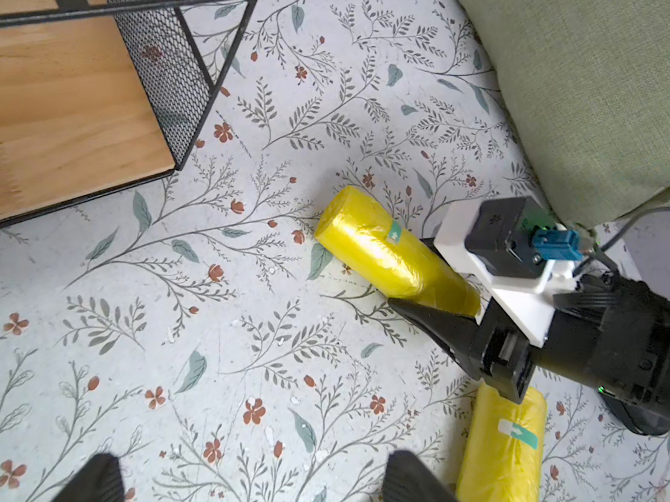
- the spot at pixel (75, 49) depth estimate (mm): 247
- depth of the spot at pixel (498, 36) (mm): 491
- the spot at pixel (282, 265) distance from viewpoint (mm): 309
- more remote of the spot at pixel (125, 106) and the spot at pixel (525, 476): spot at pixel (525, 476)
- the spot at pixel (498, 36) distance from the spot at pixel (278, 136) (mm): 306
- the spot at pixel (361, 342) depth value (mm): 329
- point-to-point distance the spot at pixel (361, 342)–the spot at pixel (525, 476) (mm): 143
